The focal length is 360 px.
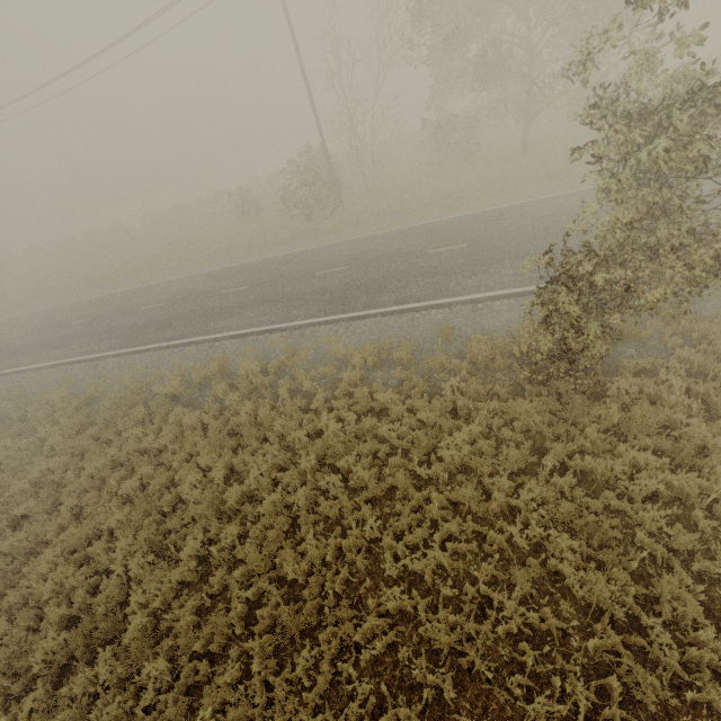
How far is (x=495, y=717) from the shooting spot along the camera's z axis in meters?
4.75

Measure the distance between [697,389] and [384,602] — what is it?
7.21 metres

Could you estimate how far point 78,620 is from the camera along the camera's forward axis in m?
7.35

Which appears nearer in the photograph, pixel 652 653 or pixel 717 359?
pixel 652 653

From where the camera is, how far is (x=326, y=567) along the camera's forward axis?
6797 millimetres

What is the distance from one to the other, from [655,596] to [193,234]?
107 feet

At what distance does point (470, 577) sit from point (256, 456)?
216 inches

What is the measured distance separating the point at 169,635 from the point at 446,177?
78.5ft

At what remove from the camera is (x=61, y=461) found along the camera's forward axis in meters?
11.1

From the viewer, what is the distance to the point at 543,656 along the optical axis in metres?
5.06

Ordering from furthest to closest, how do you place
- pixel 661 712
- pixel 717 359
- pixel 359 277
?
pixel 359 277
pixel 717 359
pixel 661 712

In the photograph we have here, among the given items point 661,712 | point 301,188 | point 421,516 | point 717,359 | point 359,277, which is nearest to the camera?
point 661,712

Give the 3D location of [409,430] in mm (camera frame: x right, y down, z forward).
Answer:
(1169, 1680, 8602)

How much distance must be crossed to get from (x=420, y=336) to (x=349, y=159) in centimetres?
1609

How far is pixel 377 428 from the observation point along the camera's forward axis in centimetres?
820

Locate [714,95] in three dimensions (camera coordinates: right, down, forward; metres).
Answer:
(5.61, -4.20, 5.70)

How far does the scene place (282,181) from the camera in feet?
77.9

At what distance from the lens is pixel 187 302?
17672 mm

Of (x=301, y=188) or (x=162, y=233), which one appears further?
(x=162, y=233)

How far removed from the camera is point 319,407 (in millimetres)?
9617

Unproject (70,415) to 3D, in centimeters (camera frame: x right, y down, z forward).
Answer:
(-1022, 192, 1270)

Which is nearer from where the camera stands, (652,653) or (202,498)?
(652,653)
